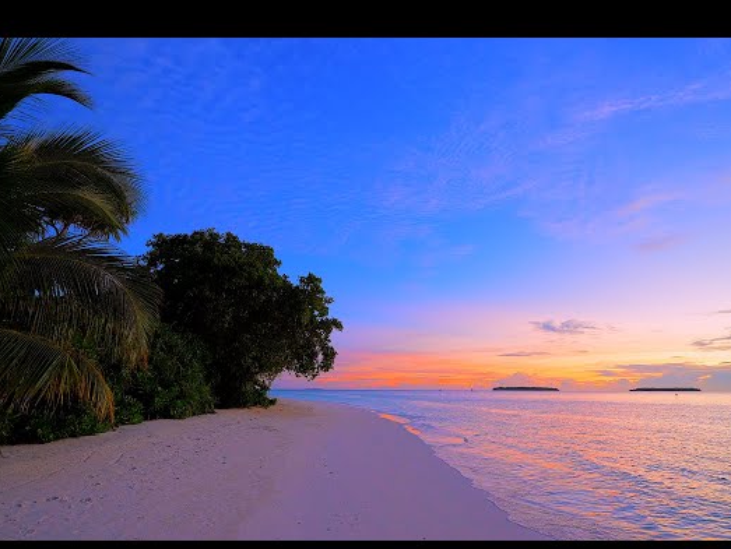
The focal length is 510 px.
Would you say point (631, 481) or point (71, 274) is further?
point (631, 481)

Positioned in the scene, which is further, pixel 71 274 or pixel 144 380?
pixel 144 380

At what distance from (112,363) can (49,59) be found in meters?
9.02

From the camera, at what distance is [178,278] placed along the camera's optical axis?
1966 cm

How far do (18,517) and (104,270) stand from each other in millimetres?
3486

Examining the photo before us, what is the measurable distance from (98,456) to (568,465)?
9572mm

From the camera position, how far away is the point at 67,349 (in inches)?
274

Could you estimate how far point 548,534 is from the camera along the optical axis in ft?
18.8

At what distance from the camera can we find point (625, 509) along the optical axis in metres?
7.58

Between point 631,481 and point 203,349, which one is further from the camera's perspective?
point 203,349

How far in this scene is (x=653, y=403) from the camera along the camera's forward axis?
61.5m

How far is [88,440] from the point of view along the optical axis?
9779mm

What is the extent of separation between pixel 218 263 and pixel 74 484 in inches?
514

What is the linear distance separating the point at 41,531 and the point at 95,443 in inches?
214

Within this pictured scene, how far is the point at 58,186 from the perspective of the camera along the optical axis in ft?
23.5

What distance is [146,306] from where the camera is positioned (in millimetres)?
7756

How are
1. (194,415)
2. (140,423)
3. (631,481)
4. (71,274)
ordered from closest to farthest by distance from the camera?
1. (71,274)
2. (631,481)
3. (140,423)
4. (194,415)

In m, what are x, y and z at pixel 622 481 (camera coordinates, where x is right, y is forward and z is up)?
(4.96, 9.83, -4.01)

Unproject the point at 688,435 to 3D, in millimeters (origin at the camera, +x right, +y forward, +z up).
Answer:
(13099, 20815, -6549)

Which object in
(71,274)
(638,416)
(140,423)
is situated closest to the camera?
(71,274)

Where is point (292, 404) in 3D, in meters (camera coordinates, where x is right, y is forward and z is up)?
(-4.34, 29.74, -7.74)

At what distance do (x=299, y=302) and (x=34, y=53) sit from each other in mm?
14789

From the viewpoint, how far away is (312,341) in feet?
72.6
